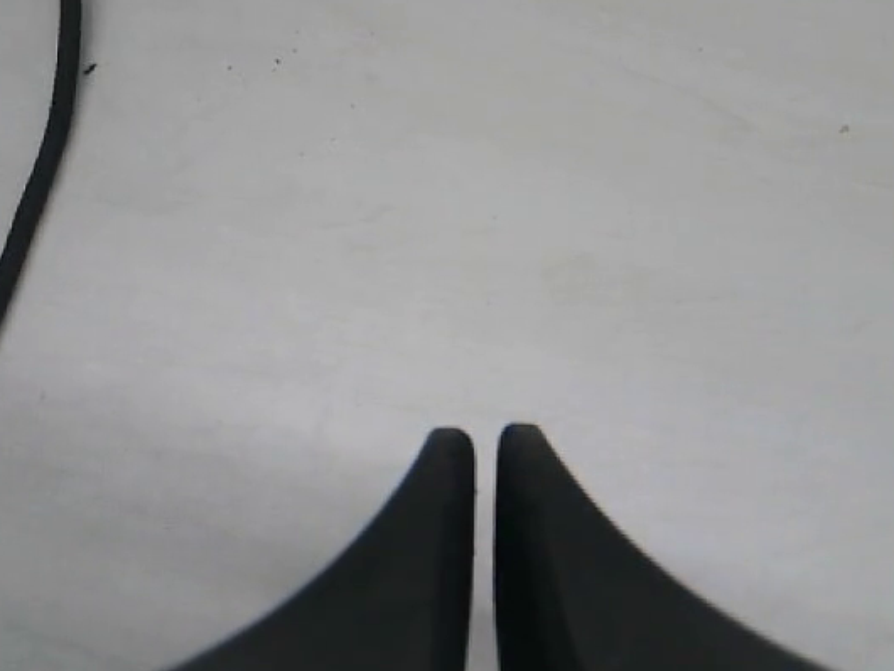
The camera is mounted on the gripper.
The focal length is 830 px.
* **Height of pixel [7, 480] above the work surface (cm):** 0
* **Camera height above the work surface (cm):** 26
